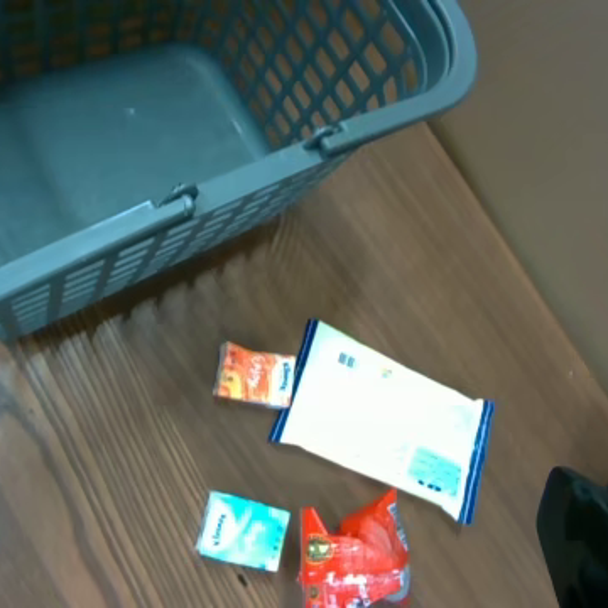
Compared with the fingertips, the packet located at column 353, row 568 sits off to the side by 77 mm to the right.
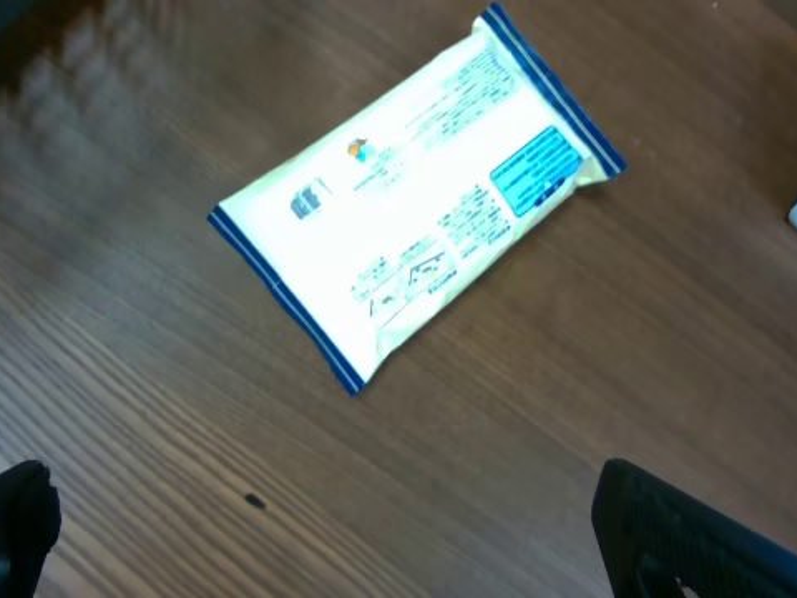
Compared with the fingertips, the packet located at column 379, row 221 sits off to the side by 33 mm to the right.
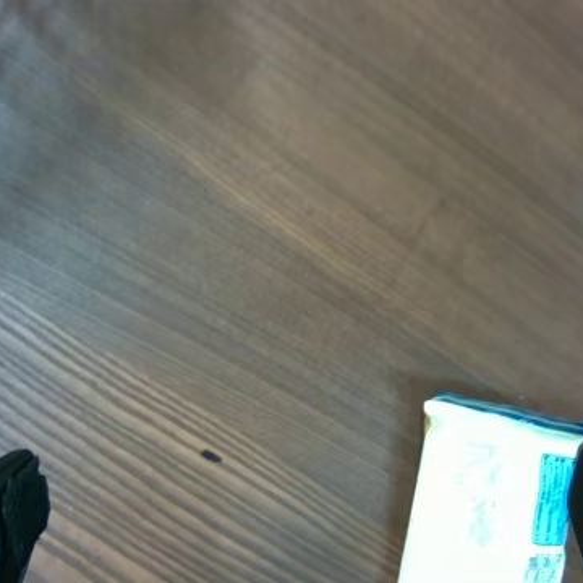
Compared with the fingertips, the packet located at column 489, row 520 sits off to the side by 121 mm to the right.
